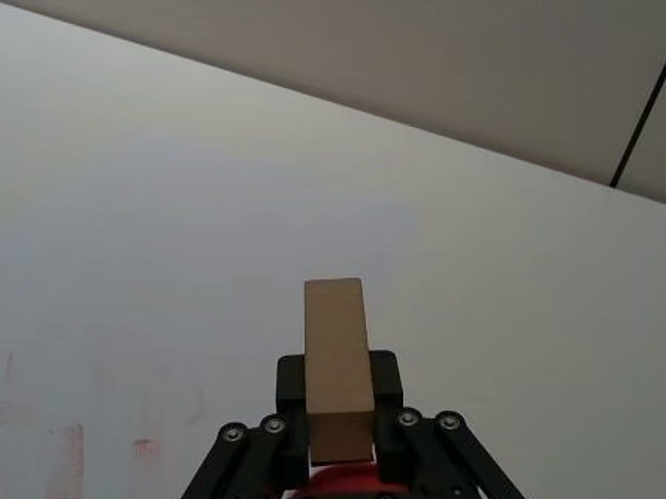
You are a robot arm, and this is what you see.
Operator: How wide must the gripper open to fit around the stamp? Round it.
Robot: 2 centimetres.
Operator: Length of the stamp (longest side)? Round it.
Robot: 5 centimetres.
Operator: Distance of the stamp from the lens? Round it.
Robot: 16 centimetres.
